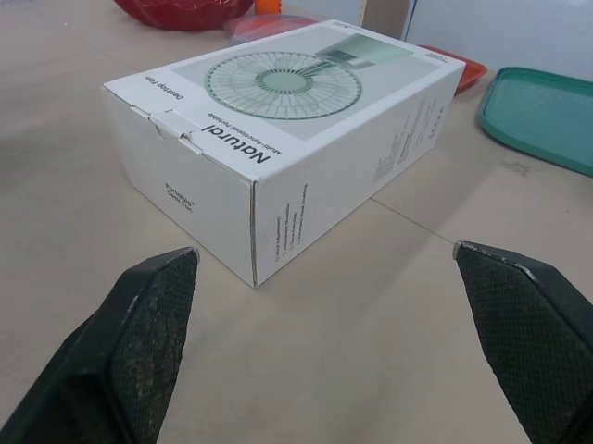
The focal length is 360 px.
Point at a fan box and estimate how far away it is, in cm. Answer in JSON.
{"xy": [258, 142], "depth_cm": 20.3}
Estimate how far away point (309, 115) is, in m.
0.23
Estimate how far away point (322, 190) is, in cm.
23.2
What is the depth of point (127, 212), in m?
0.28
